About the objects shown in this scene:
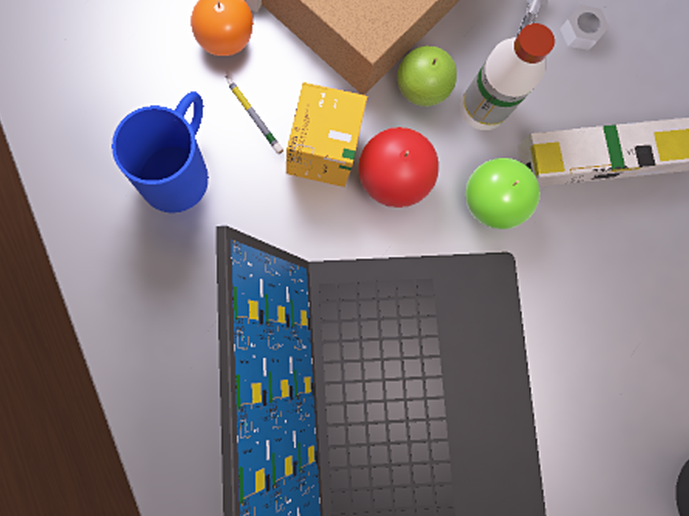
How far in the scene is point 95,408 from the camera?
1427 mm

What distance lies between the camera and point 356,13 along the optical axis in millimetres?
599

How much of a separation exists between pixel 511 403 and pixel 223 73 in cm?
43.7

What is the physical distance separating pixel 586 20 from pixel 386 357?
0.424 meters

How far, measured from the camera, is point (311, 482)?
21.94 inches

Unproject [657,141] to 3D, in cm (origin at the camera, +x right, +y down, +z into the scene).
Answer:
(30.7, -11.5, 64.4)

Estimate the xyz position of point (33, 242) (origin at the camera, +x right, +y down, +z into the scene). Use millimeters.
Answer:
(-749, -36, 1473)

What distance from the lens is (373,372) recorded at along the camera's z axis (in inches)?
23.76

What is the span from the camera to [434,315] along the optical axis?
61.9 centimetres

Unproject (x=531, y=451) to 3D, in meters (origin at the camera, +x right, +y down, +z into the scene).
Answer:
(0.172, 0.179, 0.607)

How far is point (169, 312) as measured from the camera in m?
0.606

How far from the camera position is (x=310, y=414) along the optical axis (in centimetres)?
57.2

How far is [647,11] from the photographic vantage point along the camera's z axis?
2.334 feet

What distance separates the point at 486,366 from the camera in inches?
24.27
